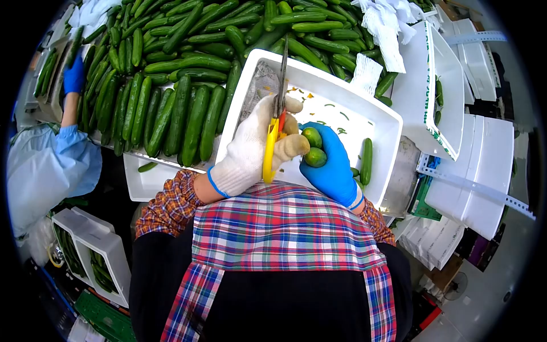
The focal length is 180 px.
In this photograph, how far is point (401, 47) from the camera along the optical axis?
36.1 centimetres

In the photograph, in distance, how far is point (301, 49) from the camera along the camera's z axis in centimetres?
32.7

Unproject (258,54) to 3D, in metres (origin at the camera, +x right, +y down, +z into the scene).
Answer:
(-0.029, -0.230, 0.286)

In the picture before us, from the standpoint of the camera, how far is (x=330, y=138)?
26.2 centimetres

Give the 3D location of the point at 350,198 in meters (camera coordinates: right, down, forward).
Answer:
(0.132, 0.044, 0.278)

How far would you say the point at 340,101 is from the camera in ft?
1.43

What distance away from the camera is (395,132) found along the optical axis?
0.38 meters

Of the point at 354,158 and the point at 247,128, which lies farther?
the point at 354,158

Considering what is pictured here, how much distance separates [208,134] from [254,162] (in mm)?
210

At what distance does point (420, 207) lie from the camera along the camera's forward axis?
56.5 centimetres

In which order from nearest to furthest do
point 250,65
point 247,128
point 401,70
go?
1. point 247,128
2. point 250,65
3. point 401,70

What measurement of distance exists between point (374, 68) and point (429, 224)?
129.6 cm

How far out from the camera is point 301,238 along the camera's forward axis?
0.20 meters

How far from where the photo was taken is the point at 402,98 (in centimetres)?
43.1

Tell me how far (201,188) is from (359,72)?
0.48 m

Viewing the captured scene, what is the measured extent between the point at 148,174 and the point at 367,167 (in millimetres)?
932

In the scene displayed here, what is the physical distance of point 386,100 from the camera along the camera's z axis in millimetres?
449

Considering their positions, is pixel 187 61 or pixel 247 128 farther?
pixel 187 61

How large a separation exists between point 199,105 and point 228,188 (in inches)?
8.69

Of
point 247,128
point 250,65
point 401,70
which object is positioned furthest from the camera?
point 401,70

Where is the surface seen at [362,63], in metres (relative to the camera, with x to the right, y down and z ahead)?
(0.251, -0.306, 0.375)

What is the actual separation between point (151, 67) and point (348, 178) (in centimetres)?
52.9

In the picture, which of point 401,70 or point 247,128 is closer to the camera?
point 247,128
